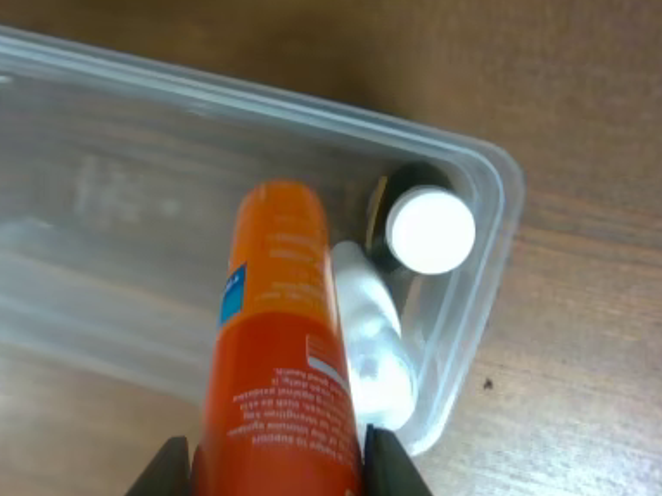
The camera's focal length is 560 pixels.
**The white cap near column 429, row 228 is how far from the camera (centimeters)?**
21 cm

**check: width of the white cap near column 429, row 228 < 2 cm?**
no

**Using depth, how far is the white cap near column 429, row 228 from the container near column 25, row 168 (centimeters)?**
26 cm

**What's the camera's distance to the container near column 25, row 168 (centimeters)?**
35 cm

